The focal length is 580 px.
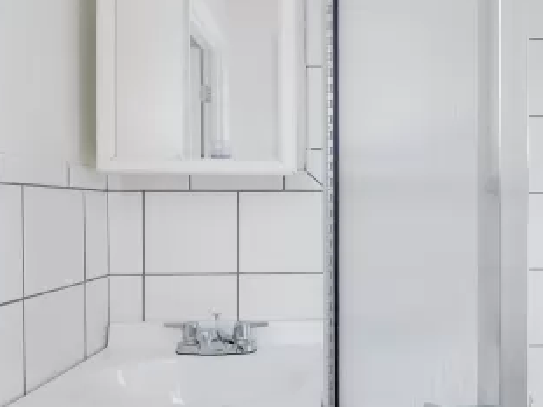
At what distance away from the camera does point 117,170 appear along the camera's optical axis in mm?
1377

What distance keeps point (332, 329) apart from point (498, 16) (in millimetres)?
446

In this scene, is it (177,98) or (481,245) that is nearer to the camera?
(481,245)

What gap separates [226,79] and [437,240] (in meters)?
1.13

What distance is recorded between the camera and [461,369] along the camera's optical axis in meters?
0.32

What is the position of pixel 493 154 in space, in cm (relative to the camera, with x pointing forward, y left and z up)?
(28, -11, 3)

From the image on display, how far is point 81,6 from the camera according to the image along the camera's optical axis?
142 centimetres

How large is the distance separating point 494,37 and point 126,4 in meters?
1.23

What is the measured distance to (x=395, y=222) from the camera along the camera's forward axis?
1.53 feet

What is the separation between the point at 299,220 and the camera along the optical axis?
146 centimetres

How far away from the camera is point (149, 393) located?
1307 mm

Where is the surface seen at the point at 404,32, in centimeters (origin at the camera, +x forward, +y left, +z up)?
(45, -11, 13)

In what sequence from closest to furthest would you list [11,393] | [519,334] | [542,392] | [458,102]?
1. [519,334]
2. [458,102]
3. [11,393]
4. [542,392]

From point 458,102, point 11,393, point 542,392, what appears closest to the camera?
point 458,102

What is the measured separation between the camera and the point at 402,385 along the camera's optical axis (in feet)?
1.45

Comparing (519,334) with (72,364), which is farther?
(72,364)

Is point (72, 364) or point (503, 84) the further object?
point (72, 364)

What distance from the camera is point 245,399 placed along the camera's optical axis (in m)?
1.20

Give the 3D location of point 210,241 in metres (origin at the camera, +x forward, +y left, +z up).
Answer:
(1.49, 0.13, -0.10)

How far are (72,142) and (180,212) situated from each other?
0.92 ft

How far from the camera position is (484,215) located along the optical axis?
294mm

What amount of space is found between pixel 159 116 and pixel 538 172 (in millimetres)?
887

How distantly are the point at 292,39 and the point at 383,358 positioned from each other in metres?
1.00
